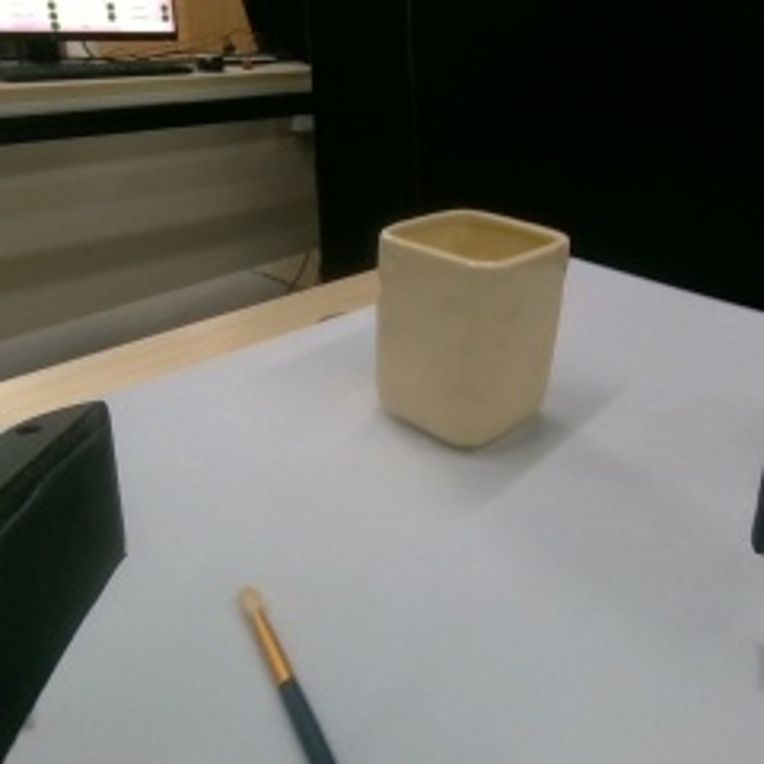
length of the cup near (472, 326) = 14 cm
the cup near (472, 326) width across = 10 cm
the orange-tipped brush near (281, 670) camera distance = 25 cm
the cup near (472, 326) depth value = 34 cm
